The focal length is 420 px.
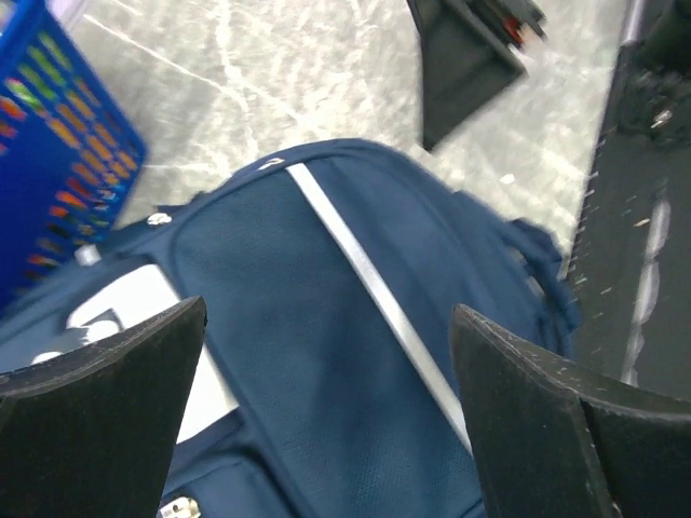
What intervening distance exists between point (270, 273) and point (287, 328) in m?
0.036

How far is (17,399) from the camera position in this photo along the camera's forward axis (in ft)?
0.211

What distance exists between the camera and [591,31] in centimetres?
47.5

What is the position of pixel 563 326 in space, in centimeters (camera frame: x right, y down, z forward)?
(16.4, 4.9, 31.4)

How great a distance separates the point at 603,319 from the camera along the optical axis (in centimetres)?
37.2

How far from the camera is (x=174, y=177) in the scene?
492 mm

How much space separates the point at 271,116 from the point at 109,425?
0.463 meters

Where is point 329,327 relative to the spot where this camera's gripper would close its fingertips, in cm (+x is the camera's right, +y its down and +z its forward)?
(-0.3, 2.2, 10.7)

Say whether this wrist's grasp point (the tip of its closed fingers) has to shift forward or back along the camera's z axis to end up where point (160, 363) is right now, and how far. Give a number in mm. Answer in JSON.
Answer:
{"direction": "back", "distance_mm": 37}

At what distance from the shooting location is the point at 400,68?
49.7 cm

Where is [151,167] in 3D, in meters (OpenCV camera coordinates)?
(-0.229, -0.112, 0.501)

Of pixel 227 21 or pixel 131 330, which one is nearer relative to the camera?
pixel 131 330

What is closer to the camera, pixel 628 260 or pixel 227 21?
pixel 628 260

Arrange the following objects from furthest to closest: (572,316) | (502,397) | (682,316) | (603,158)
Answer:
(603,158), (682,316), (572,316), (502,397)

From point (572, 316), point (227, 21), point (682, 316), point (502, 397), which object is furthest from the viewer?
point (227, 21)

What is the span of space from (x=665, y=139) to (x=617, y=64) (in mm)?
105

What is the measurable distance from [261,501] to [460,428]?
0.396ft

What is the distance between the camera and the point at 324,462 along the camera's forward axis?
0.241 metres

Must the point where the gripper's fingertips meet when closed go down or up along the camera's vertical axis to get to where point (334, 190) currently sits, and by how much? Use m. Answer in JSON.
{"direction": "up", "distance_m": 0.063}

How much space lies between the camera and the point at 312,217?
26.5cm

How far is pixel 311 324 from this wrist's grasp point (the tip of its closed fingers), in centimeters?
11.1

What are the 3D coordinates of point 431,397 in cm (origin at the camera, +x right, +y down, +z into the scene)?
(5.0, 7.8, 24.3)

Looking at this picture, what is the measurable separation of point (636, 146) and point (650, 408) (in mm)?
456

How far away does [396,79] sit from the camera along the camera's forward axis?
492mm

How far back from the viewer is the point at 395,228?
0.853ft

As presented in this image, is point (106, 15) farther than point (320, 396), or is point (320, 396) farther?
point (106, 15)

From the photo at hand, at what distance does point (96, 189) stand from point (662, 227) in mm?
555
